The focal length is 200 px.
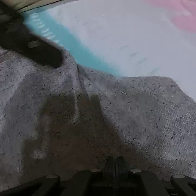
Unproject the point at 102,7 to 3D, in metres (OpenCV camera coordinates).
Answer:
(0.006, -0.199, 0.406)

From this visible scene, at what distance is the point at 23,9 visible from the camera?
40.9cm

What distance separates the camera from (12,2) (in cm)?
37.9

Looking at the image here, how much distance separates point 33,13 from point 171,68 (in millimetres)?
324

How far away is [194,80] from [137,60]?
0.084 metres

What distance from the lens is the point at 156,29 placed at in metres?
0.331

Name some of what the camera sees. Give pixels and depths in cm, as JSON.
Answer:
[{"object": "pale floral sheet", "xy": [137, 28], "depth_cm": 33.7}]

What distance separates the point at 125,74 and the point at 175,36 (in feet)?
0.450

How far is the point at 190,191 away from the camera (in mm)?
66

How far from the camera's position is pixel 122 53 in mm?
284

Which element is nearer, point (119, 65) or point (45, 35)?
point (119, 65)

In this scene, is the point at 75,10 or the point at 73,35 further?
the point at 75,10

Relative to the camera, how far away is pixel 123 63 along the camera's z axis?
0.270 m

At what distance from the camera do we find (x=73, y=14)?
15.30 inches

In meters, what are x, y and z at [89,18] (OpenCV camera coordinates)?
(-0.018, -0.159, 0.373)

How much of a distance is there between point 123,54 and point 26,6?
0.944 ft

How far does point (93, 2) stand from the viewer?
16.90 inches
